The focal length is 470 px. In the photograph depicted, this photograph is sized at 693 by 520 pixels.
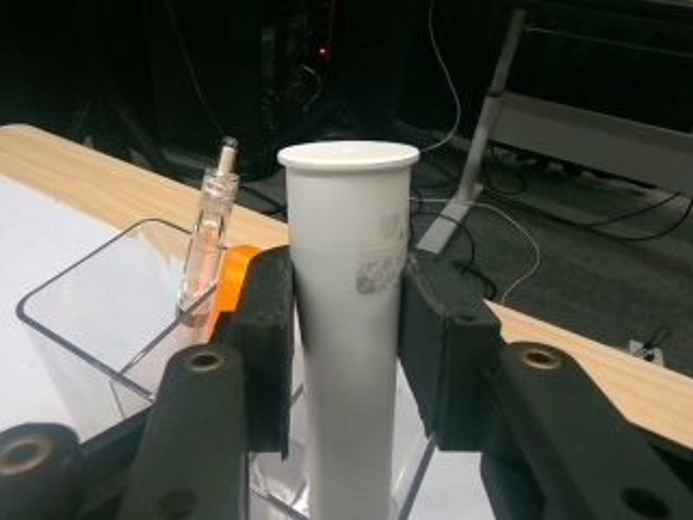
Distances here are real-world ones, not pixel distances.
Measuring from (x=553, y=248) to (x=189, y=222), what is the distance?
4.492ft

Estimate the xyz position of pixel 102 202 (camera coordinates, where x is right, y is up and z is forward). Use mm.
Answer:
(-210, 50, 388)

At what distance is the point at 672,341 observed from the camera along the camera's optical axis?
1267 mm

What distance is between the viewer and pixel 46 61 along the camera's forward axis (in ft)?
3.888

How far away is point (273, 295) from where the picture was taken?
3.25 inches

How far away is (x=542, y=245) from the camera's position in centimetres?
151.7

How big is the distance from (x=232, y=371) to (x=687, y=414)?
1.044 ft

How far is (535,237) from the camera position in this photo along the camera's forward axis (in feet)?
5.097

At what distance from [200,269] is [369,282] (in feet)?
0.289

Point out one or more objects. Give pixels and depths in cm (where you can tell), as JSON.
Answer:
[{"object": "clear container", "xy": [79, 315]}, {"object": "white tube", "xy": [349, 315], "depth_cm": 9.2}, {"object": "small clear vial", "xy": [208, 232]}]

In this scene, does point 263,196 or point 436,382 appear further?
point 263,196

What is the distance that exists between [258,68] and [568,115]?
0.889 metres

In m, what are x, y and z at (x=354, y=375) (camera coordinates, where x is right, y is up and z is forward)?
(0.001, -0.023, 0.095)

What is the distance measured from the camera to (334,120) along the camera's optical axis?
76.49 inches

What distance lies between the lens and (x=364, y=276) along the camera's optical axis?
9.0cm

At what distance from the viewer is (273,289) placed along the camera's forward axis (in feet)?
0.279

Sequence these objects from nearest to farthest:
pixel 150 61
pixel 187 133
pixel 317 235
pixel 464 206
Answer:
pixel 317 235
pixel 150 61
pixel 187 133
pixel 464 206

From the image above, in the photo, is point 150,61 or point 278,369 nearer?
point 278,369
